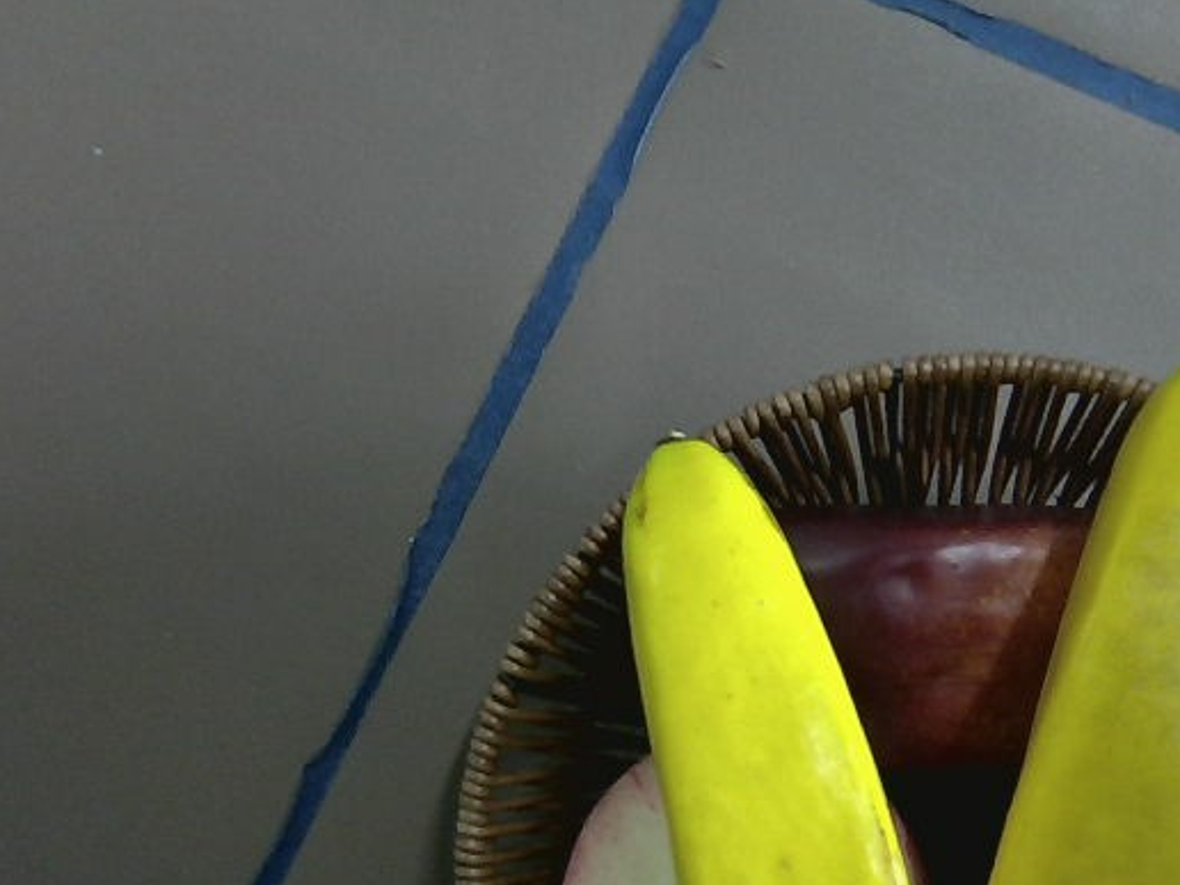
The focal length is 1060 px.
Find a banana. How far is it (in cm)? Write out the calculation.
Position in the image: (787, 863)
Endpoints: (664, 787), (865, 742)
Apparent span = √((865 − 664)² + (787 − 742)²) = 206 px
Physical span ≈ 3.5 cm
Distance = focal length × physical span ÷ apparent span = 1060 × 3.5 ÷ 206 = 18.0 cm
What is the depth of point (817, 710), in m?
0.18
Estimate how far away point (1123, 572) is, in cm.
18.6
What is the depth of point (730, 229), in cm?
28.5
